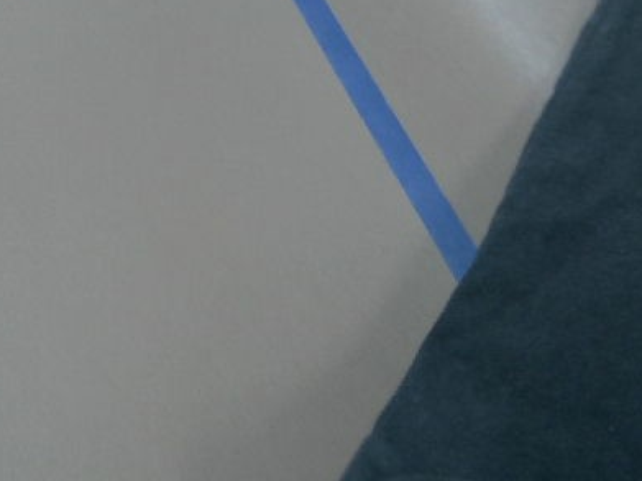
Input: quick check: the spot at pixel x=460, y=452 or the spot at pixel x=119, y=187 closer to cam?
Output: The spot at pixel x=460, y=452
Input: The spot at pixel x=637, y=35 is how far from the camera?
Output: About 25.3 centimetres
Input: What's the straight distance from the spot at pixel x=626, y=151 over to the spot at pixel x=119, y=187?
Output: About 16.4 centimetres
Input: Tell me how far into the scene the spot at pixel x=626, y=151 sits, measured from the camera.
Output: About 23.4 centimetres
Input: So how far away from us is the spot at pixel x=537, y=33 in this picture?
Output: About 26.0 centimetres
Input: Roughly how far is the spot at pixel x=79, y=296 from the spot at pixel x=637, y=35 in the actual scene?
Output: About 20.2 centimetres
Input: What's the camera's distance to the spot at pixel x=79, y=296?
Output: About 24.5 centimetres
